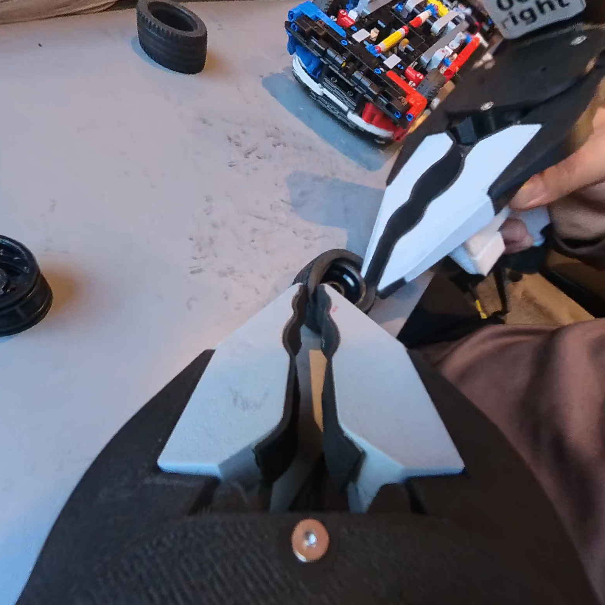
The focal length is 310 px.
Work out how far the partly built lego car near x=376, y=57 is from the camera's viewpoint.
[A] 556 millimetres [B] 258 millimetres
-> B
closest to cam between the grey table near x=122, y=158 and the brown sleeve near x=546, y=433?
[A] the brown sleeve [B] the grey table
-> A
I want to know how far the loose tyre near x=172, y=35 is from the camera.
[A] 217 millimetres [B] 451 millimetres
-> A
What's the camera depth reading for the black rubber tyre near x=320, y=263?
[A] 72 millimetres [B] 335 millimetres [C] 156 millimetres
-> C
Under 370 millimetres from the camera, the point at x=199, y=90?
[A] Yes [B] No
-> A
